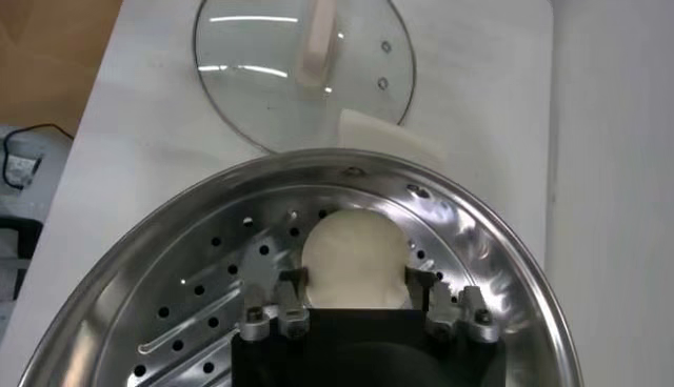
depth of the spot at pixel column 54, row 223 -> The camera is 34.4 cm from the spot at pixel column 54, row 223.
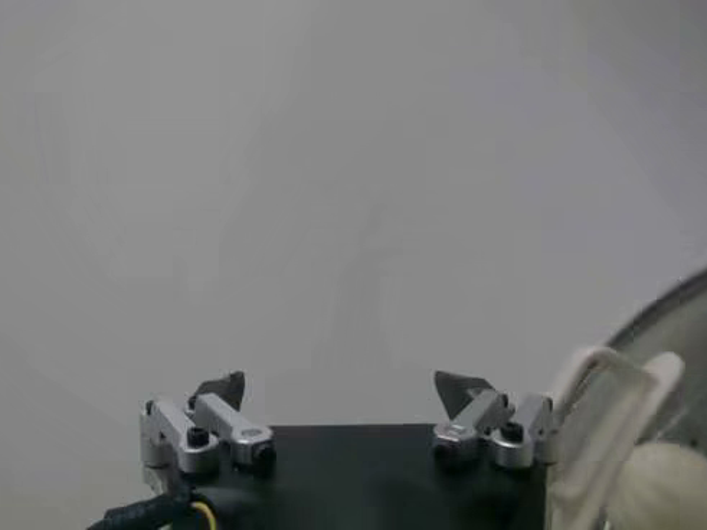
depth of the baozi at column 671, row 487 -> The camera is 30.1 cm from the baozi at column 671, row 487.
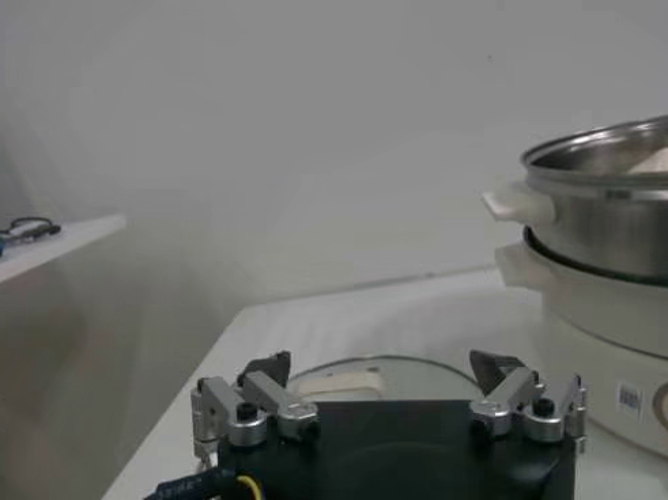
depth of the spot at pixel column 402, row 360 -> The camera is 52.2 cm from the spot at pixel column 402, row 360.
